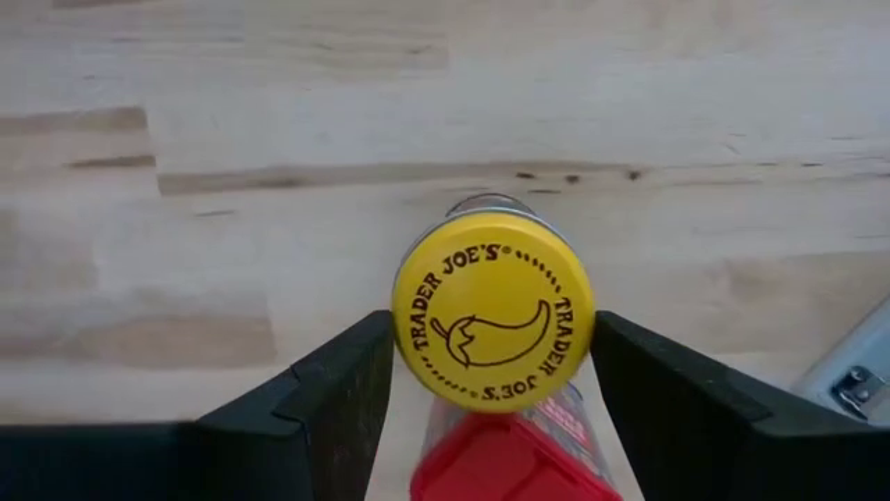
the red square tin at <513, 466> approach depth from the gripper tips ... 13 mm
the yellow-lidded dark spice jar at <492, 324> offset from fingertips ... left: 2 mm; up: 4 mm; back: 5 mm
the red square tin at <513, 466> offset from gripper (L/R) ... right: 8 mm
Gripper-view vertical move to the red square tin at <513, 466> ... down
